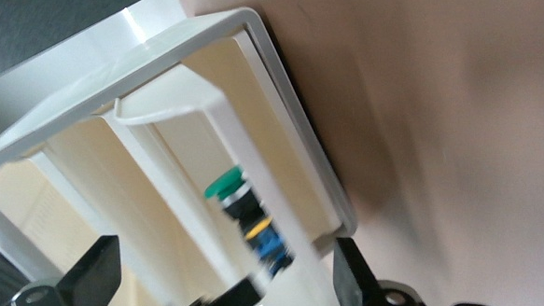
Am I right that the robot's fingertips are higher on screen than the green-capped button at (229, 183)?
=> no
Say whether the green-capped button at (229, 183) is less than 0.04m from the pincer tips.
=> no
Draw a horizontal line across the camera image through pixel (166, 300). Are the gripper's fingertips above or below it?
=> above
